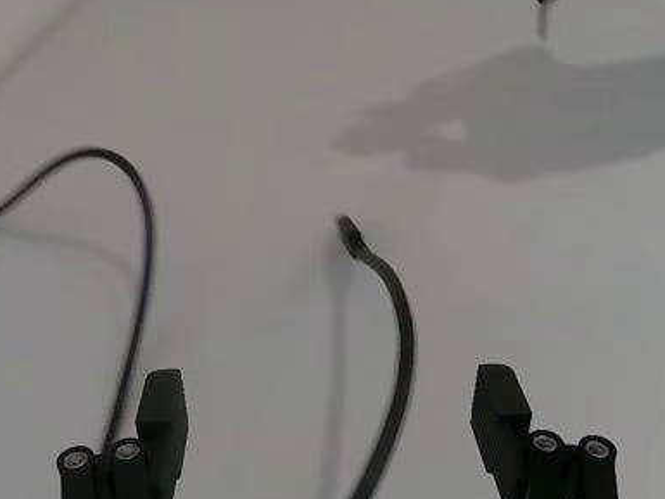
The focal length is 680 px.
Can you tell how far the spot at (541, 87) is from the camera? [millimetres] Roughly 383 millimetres.
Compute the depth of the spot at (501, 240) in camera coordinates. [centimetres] Maybe 30.8 centimetres.
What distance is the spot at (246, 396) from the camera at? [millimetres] It's about 280 millimetres away.
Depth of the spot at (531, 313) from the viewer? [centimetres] It's roughly 27.4 centimetres from the lens.
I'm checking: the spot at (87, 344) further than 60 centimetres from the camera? No
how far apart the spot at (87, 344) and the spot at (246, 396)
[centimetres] I'd say 9.7 centimetres.
